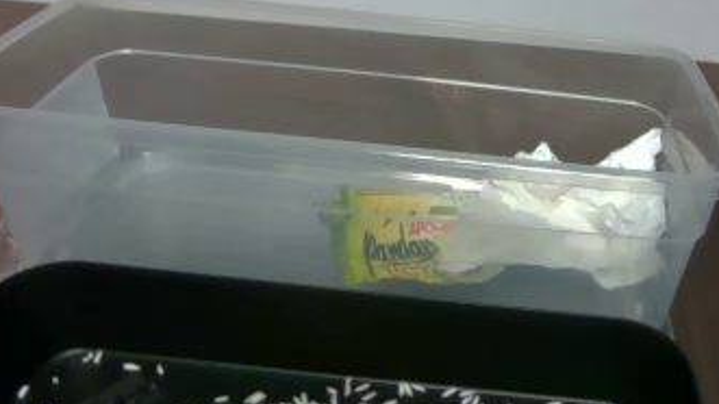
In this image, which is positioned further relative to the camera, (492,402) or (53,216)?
(53,216)

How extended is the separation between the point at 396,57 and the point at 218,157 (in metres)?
0.14

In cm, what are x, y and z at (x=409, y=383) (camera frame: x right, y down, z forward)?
(2.2, 7.6, 30.3)

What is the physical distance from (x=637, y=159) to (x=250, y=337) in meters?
0.20

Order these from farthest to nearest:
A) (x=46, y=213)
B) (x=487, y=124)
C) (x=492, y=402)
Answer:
1. (x=487, y=124)
2. (x=46, y=213)
3. (x=492, y=402)

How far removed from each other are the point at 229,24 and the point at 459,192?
0.18m

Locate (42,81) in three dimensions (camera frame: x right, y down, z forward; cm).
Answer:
(-14.3, -5.6, 35.3)

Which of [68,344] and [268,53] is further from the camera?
[268,53]

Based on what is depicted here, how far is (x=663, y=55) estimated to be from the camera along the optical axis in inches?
13.01

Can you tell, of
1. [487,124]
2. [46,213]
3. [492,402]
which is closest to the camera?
[492,402]

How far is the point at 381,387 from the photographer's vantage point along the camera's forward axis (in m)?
0.30

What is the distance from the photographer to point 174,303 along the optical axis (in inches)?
12.11

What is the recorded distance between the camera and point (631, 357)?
275 mm

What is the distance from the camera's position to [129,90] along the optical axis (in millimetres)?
411

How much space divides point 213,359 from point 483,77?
192 mm

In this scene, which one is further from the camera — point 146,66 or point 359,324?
point 146,66

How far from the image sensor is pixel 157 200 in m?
0.30

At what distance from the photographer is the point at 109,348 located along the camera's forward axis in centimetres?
32.2

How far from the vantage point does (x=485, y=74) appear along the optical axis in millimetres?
373

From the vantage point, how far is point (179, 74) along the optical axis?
40.6 cm

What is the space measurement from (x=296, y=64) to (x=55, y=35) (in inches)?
4.47

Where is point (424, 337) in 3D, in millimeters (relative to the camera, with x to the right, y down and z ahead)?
(28, 56, 294)

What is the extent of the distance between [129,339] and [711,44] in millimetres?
505
